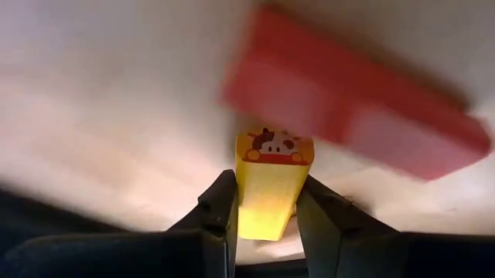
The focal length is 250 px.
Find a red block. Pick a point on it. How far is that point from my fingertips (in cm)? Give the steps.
Where the fingertips would meet: at (272, 185), depth ≈ 11.0 cm
Red block: at (349, 116), depth ≈ 6.8 cm
Forward = object depth - fingertip depth = 6.8 - 11.0 = -4.2 cm
Right of the fingertips ≈ 1.7 cm
Down from the fingertips ≈ -2.6 cm
Total distance = sqrt(forward^2 + right^2 + down^2) = sqrt((-4.2)^2 + 1.7^2 + (-2.6)^2) = 5.2 cm
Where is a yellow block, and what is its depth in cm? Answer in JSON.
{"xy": [270, 185], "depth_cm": 8.6}
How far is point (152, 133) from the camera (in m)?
0.107
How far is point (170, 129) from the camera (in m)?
0.103
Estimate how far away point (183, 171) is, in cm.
12.9
